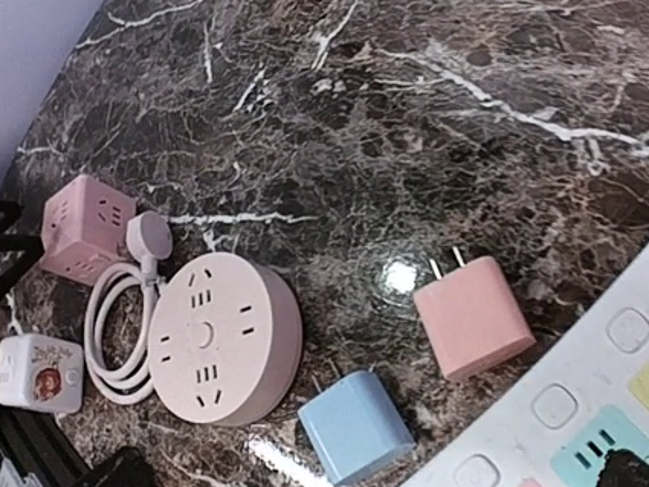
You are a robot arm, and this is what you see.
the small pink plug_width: 4.1 cm
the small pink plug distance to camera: 21.8 cm
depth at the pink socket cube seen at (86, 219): 34.1 cm
